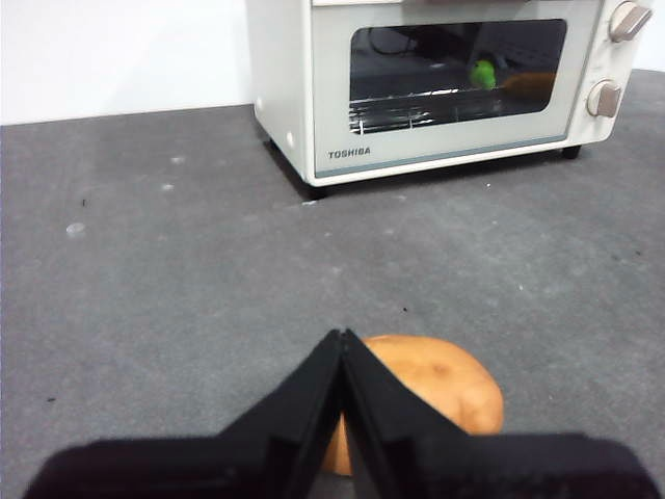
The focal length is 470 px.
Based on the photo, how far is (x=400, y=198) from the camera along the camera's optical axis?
475 millimetres

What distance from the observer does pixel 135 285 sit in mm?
349

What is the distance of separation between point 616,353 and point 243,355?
234mm

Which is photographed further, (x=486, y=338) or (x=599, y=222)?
(x=599, y=222)

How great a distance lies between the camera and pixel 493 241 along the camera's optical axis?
40.8cm

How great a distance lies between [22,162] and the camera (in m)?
0.531

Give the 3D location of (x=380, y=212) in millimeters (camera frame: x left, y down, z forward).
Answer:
(-38, -36, 449)

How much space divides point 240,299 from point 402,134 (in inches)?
8.78

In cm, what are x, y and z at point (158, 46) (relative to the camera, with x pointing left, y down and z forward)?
(25.2, -28.2, 65.7)

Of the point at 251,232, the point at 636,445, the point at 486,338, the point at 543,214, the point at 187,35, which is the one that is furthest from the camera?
the point at 187,35

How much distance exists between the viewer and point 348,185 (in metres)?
0.496

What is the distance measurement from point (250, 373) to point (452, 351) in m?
0.126

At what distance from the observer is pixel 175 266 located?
0.370 meters

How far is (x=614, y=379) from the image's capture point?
282 millimetres

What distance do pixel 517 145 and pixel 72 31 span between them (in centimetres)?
57.1

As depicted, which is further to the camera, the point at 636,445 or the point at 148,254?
the point at 148,254

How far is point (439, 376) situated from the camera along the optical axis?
0.657 ft
